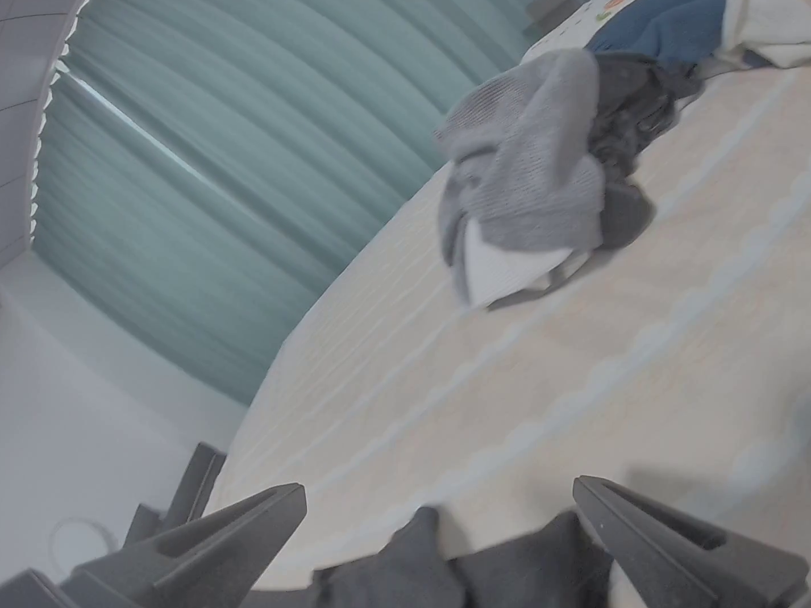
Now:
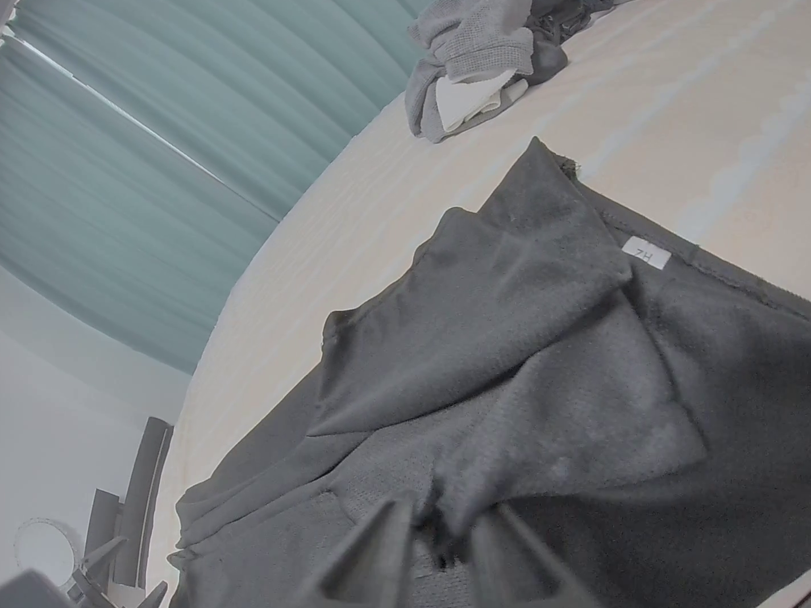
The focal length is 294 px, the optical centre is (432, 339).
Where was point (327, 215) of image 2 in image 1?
[360, 329]
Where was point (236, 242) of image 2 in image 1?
[291, 292]
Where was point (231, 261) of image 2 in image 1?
[286, 309]
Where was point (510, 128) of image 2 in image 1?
[557, 353]
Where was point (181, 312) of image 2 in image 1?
[236, 350]
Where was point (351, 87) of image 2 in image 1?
[403, 144]
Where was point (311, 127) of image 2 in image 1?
[364, 185]
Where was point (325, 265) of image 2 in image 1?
[343, 427]
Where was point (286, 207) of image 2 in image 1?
[340, 262]
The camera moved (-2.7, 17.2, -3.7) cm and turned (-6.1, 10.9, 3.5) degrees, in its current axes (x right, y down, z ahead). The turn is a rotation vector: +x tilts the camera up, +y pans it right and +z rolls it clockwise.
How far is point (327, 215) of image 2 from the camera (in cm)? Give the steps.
In image 1: (360, 329)
Lens distortion: too large to triangulate
Depth by eye ≈ 50.7 cm
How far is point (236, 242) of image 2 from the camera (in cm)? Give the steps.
In image 1: (291, 292)
Lens distortion: too large to triangulate
Depth by eye ≈ 143.3 cm
